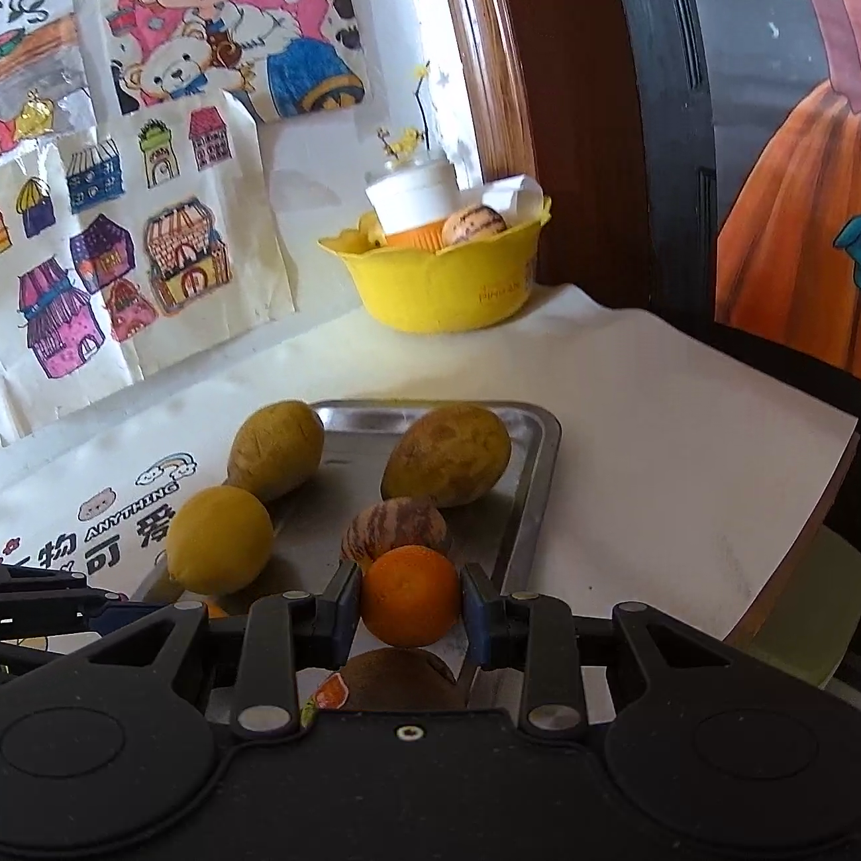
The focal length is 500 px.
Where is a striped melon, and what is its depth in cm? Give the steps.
Position in the image: (391, 524)
Edge pixels: (341, 543), (443, 520)
Size in the image = √((443 − 341)² + (543 − 520)²) = 105 px
Physical size ≈ 4.6 cm
Depth = focal length × physical size / size in the image = 500 × 4.6 / 105 = 21.9 cm
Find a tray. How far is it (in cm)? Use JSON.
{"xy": [495, 533], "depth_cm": 25.0}
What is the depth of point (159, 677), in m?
0.059
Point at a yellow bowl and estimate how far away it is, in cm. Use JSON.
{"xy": [472, 285], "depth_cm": 39.2}
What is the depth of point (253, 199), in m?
0.434
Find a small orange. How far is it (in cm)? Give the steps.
Position in the image: (410, 590)
Edge pixels: (410, 546), (410, 647)
Size in the image = 647 − 546 = 101 px
Physical size ≈ 2.7 cm
Depth = focal length × physical size / size in the image = 500 × 2.7 / 101 = 13.4 cm
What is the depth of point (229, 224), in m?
0.430
